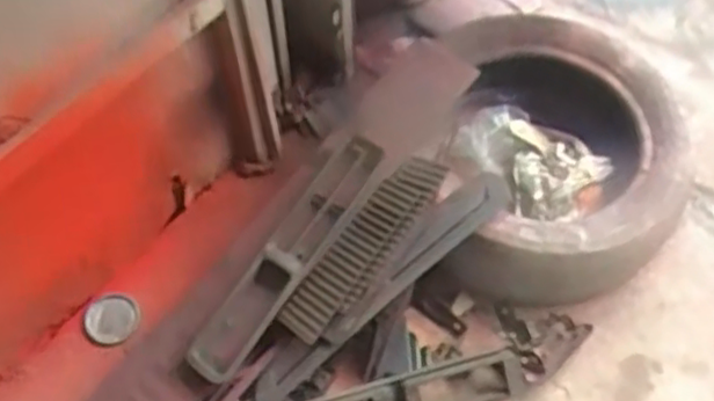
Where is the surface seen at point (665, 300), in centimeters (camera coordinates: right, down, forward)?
(51.1, 16.6, 130.5)

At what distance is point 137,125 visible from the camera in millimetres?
1097

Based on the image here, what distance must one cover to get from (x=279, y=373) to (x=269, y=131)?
0.45 metres

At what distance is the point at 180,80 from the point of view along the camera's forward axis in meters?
1.15

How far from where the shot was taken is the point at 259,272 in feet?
3.89

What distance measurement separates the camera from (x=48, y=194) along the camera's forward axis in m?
1.04

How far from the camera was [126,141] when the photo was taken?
108.5cm

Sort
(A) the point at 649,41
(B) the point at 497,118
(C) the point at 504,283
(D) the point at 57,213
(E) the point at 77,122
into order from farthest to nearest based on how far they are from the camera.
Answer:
(A) the point at 649,41
(B) the point at 497,118
(C) the point at 504,283
(D) the point at 57,213
(E) the point at 77,122

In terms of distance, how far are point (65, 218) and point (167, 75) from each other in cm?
25.5

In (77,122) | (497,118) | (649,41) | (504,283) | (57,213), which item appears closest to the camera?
(77,122)

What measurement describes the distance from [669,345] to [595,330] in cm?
11.8

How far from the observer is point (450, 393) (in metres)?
1.22

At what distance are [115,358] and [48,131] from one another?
451 millimetres

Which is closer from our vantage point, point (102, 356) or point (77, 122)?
point (77, 122)

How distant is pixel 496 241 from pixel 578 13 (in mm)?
715

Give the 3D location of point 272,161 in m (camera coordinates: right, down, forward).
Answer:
(-0.156, -0.072, 1.436)

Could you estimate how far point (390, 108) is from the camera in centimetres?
122.6

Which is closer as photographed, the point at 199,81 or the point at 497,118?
the point at 199,81

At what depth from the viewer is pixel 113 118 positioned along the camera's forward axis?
99.3cm

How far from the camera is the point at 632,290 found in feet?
4.32

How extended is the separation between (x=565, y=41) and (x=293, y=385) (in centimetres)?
79.4

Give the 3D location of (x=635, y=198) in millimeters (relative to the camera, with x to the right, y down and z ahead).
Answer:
(432, -3, 1218)

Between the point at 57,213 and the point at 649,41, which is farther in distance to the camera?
the point at 649,41
